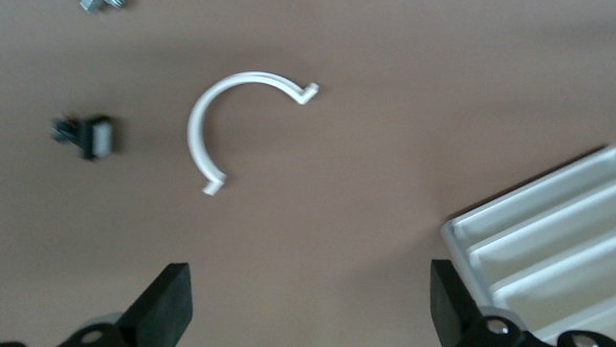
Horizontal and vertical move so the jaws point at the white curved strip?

3.8 cm to the left, 5.8 cm up

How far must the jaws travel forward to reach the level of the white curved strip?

33.8 cm

